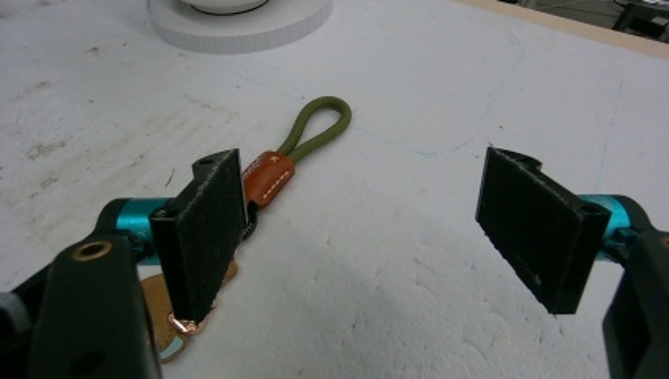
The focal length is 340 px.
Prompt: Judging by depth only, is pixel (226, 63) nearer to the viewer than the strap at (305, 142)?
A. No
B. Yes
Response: A.

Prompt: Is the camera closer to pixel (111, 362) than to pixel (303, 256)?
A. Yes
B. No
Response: A.

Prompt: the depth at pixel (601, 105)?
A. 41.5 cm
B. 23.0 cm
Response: B.

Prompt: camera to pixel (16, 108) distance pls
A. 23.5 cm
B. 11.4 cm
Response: A.

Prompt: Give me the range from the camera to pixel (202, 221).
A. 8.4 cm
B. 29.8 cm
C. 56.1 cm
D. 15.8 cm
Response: A.

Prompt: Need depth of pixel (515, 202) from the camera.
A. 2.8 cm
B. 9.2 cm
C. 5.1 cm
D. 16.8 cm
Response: B.

